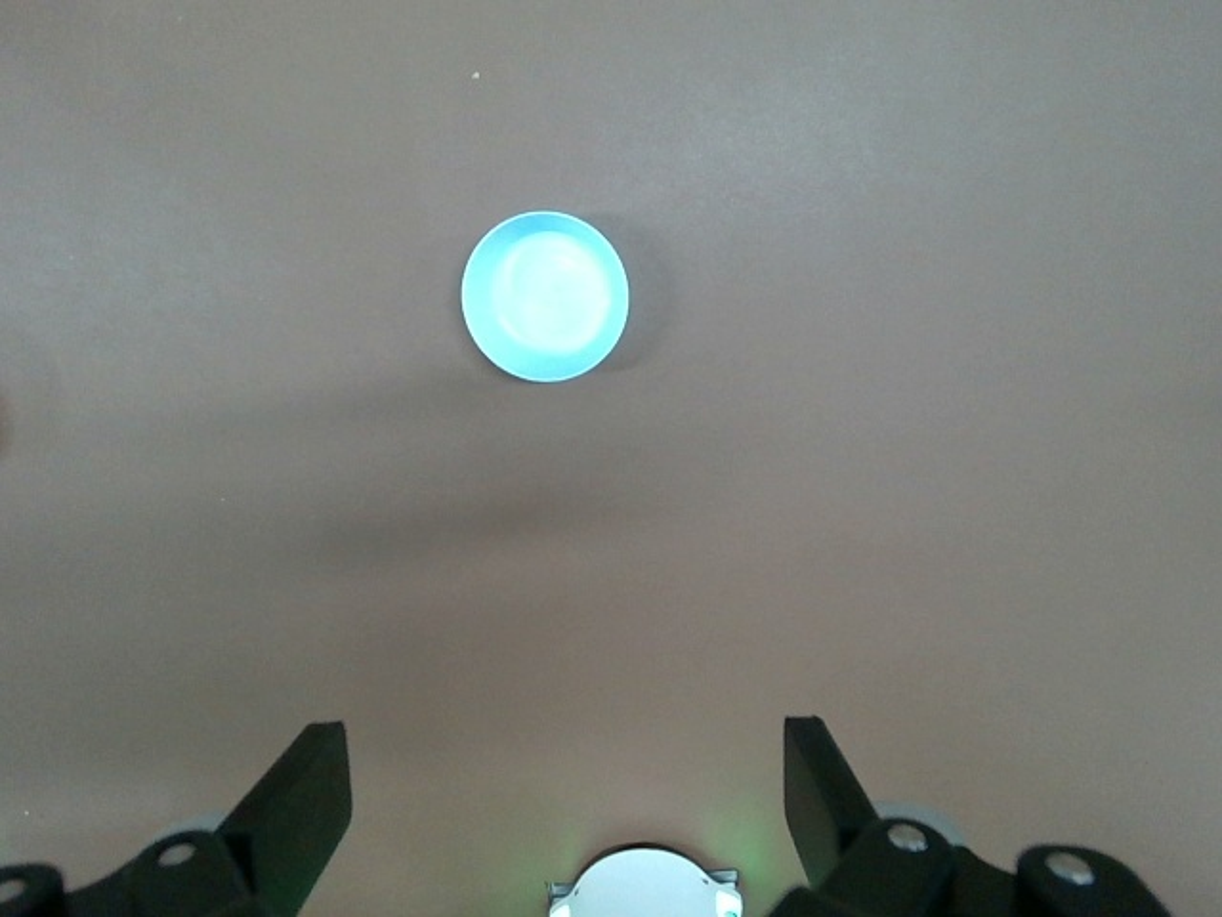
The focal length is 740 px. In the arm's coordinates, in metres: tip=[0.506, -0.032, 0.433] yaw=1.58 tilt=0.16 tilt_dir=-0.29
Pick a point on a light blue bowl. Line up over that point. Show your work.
Light blue bowl: pixel (545, 281)
Where the gripper would land: (621, 391)
Error right in the picture ~ -0.058 m
Error up in the picture ~ 0.086 m
Picture right, in the arm's axes = (cos(yaw), sin(yaw)) = (cos(1.58), sin(1.58)) = (-0.009, 1.000)
Picture up, in the arm's axes = (-sin(yaw), cos(yaw)) = (-1.000, -0.009)
Move = error right * picture right + error up * picture up = -0.058 * (-0.009, 1.000) + 0.086 * (-1.000, -0.009) = (-0.085, -0.059) m
Target = tip + move = (0.506, -0.032) + (-0.085, -0.059) = (0.421, -0.091) m
Distance to move = sqrt((-0.085)**2 + (-0.059)**2) = 0.103 m
Lined up before moving (within 0.02 m)? 0.103 >= 0.02, so no
